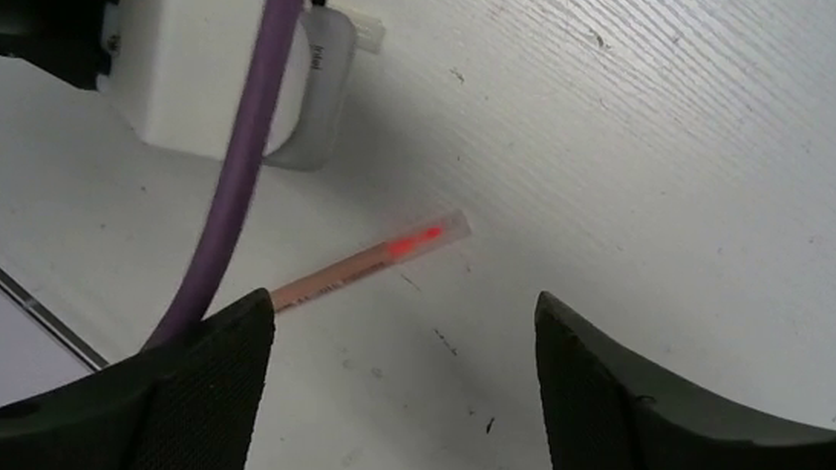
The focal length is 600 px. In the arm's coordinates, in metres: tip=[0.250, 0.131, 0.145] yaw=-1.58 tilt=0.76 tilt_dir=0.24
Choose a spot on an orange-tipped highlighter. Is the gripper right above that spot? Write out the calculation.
Orange-tipped highlighter: pixel (449, 228)
Spot straight below the gripper: (480, 230)
Offset right in the image: about -0.014 m
Offset up in the image: about 0.000 m
Image right, in the arm's axes = (cos(yaw), sin(yaw)) = (cos(-1.58), sin(-1.58)) = (-0.009, -1.000)
Image up, in the arm's axes = (-sin(yaw), cos(yaw)) = (1.000, -0.009)
Move = offset right * image right + offset up * image up = -0.014 * (-0.009, -1.000) + 0.000 * (1.000, -0.009) = (0.000, 0.014) m
New position = tip + move = (0.250, 0.131) + (0.000, 0.014) = (0.250, 0.145) m
Length of the move = sqrt(0.000^2 + 0.014^2) = 0.014 m
Lined up (within 0.02 m)? 0.014 < 0.02, so yes
